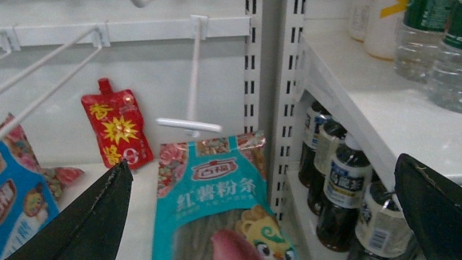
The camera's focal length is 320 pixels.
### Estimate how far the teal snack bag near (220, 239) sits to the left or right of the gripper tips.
22 mm to the left.

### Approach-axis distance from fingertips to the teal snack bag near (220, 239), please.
190 mm.

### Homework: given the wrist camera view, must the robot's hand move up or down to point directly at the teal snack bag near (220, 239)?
Down.

